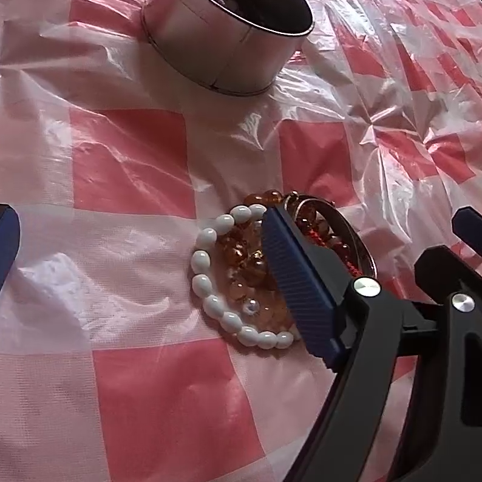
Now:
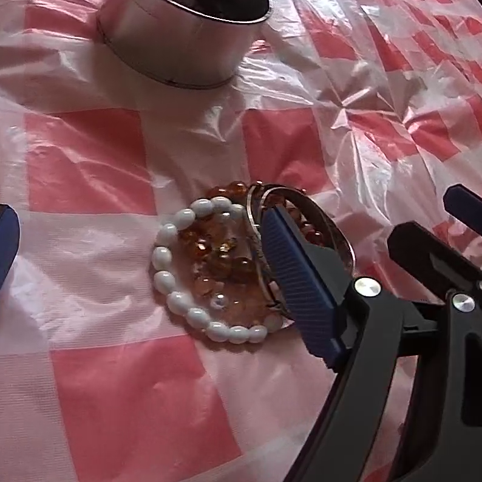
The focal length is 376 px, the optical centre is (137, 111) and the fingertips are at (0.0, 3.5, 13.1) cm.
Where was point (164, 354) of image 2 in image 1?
[198, 356]
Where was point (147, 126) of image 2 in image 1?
[190, 129]
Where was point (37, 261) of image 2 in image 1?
[80, 259]
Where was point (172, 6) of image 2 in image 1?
[222, 12]
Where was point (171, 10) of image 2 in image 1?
[221, 15]
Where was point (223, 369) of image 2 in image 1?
[251, 373]
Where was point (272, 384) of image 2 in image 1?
[296, 390]
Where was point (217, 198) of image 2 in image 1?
[254, 206]
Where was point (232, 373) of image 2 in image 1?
[259, 377]
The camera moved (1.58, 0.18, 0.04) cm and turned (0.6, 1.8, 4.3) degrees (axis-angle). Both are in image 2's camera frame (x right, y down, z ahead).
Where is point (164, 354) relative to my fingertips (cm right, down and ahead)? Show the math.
Same point in image 1: (198, 356)
Lens distortion: too large to triangulate
Estimated depth ≈ 11.3 cm
Right of the camera ≈ 1.0 cm
Down from the camera ≈ 8.6 cm
Offset = (right, down, depth) − fingertips = (1.0, 8.6, 11.3) − (0.0, 3.5, 13.1) = (1.0, 5.1, -1.8) cm
Between the fingers? no
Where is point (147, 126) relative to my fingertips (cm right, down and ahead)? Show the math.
Same point in image 1: (190, 129)
Lens distortion: small
Corrected for the turn = (190, 129) rotated by (-0.6, -1.8, -4.3) degrees = (179, 129)
Disparity in x = 179 − 147 = 32 px
Pixels from centre = 179 − 137 = 42 px
Depth = (focal length × move right − pixels from centre × move ahead) ÷ disparity = (376 × 1.58 − 42 × 0.04) ÷ 32 = (594.08 − 1.68) ÷ 32 = 592.4 ÷ 32 = 18.5 cm
Right of the camera = (x − centre x) × depth ÷ focal length = (147 − 137) × 18.5 ÷ 376 = 0.5 cm
Down from the camera = (y − centre y) × depth ÷ focal length = (126 − 111) × 18.5 ÷ 376 = 0.7 cm
Offset = (right, down, depth) − fingertips = (0.5, 0.7, 18.5) − (0.0, 3.5, 13.1) = (0.5, -2.8, 5.4) cm
Between the fingers? no
